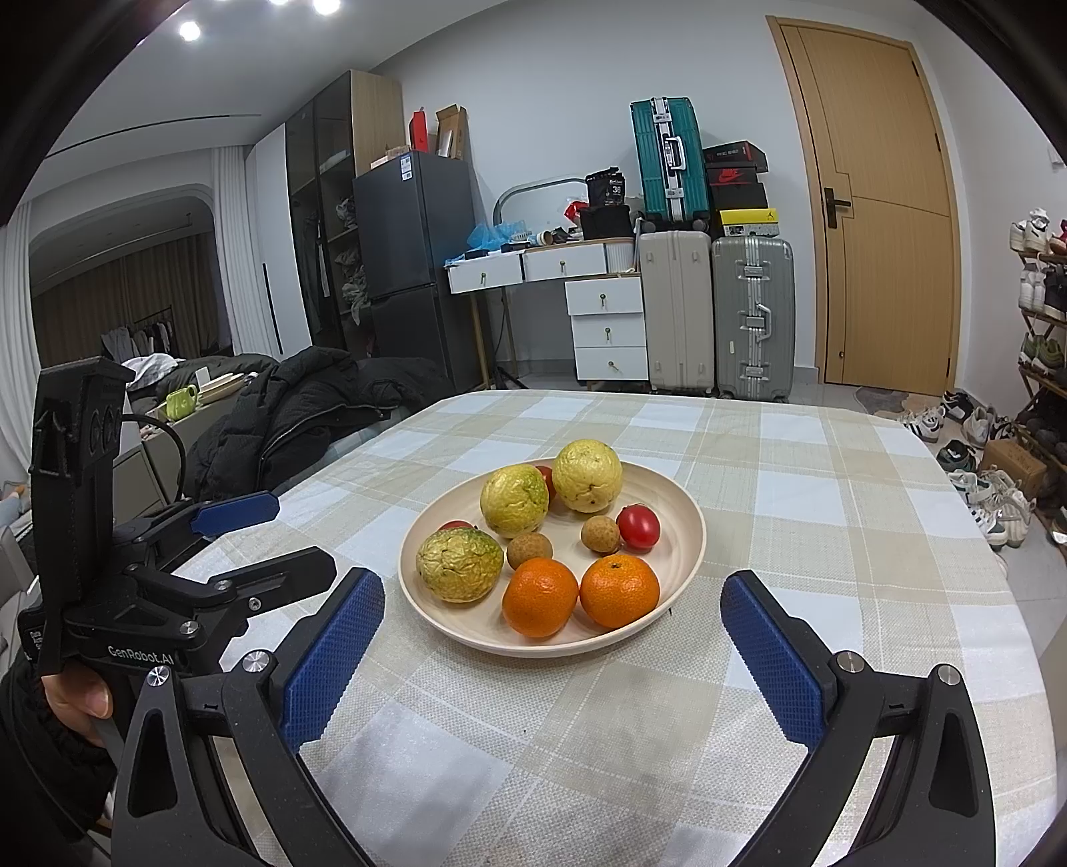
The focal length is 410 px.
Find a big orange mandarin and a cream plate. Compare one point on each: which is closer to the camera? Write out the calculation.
Big orange mandarin: at (620, 585), depth: about 20.9 cm
Cream plate: at (475, 624), depth: about 23.5 cm
Depths: 20.9 < 23.5
Closer to the camera: big orange mandarin
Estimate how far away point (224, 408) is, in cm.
109.3
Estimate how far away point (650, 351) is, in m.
2.511
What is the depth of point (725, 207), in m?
2.162
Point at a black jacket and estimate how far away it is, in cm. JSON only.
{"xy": [317, 399], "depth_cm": 78.2}
